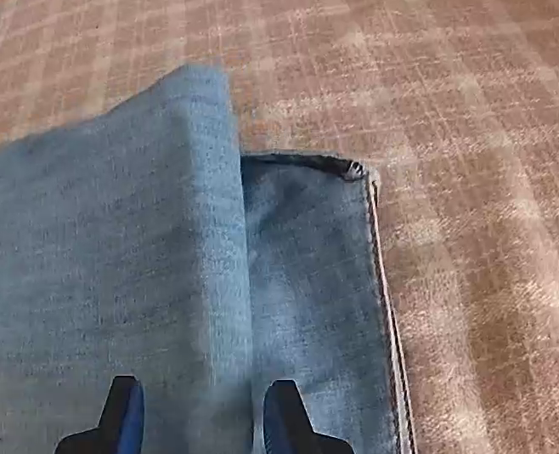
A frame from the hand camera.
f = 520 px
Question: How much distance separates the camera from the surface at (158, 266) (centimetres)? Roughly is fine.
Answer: Close to 15 cm.

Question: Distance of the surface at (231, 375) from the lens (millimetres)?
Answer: Roughly 130 mm.

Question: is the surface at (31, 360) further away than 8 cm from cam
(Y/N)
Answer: Y

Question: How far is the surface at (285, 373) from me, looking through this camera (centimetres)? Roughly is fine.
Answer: That's 16 cm.

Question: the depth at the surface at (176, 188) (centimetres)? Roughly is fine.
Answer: It's roughly 16 cm from the lens.

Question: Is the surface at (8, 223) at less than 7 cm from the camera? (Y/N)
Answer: N

